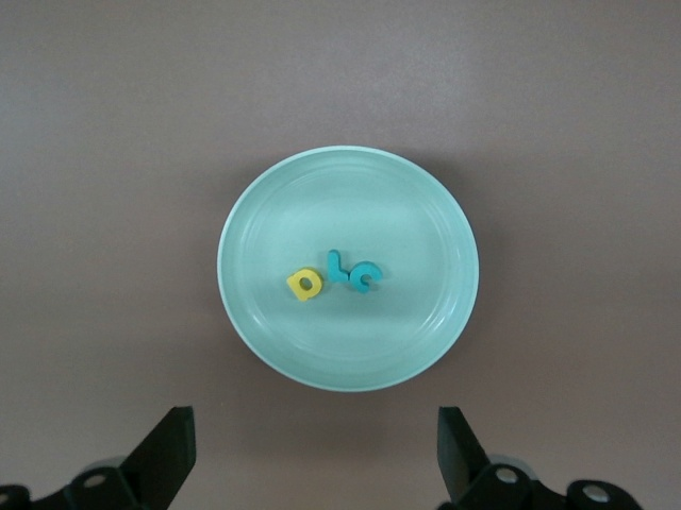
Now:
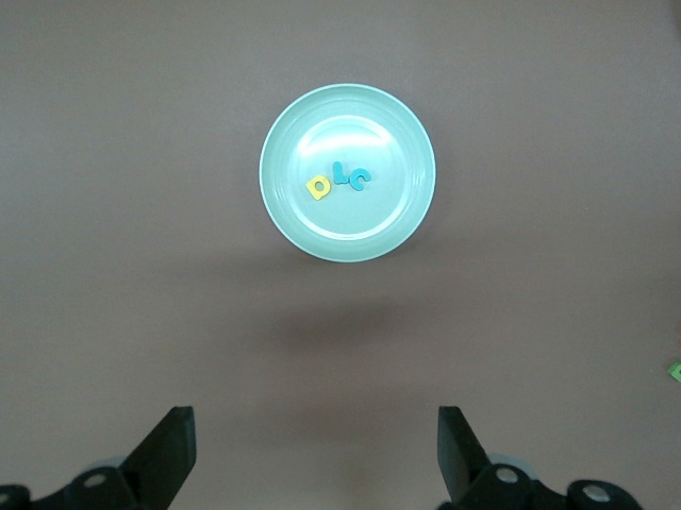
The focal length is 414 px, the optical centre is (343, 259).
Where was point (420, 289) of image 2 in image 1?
hidden
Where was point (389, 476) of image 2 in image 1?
out of view
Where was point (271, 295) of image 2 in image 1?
[235, 410]
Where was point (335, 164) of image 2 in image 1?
[331, 253]
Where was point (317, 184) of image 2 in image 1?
[303, 281]
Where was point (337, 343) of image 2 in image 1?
[319, 476]
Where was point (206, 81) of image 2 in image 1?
[149, 117]
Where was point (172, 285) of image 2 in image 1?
[106, 383]
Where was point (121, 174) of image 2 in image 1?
[34, 238]
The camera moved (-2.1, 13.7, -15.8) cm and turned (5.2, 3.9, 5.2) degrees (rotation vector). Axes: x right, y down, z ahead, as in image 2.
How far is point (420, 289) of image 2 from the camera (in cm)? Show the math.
Match in image 1: hidden, so can't triangulate
Depth by eye ≈ 51.8 cm
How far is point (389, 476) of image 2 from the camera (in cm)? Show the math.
Match in image 1: out of view, so can't triangulate
Depth by eye ≈ 57.1 cm
